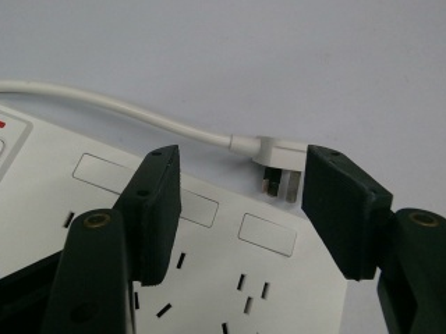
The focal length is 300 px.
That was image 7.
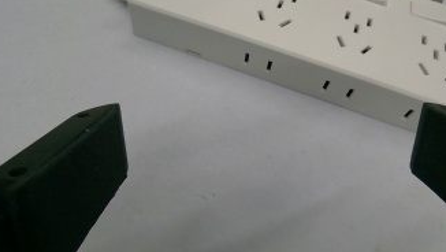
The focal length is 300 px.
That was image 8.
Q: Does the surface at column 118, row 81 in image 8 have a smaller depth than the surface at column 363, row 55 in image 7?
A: yep
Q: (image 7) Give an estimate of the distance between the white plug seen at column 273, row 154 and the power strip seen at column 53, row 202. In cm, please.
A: 11.2 centimetres
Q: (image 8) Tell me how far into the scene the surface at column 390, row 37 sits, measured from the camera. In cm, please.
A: 15.1 centimetres
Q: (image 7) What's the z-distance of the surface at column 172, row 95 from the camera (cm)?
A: 19.6 centimetres
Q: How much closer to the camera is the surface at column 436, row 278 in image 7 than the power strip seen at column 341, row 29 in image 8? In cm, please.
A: 9.7 centimetres
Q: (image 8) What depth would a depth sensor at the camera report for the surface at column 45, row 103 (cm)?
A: 15.0 centimetres
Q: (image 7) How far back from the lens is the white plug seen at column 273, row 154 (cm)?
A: 16.2 centimetres
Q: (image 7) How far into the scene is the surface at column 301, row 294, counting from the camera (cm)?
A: 15.1 centimetres
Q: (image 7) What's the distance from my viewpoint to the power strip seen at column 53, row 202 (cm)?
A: 14.3 centimetres
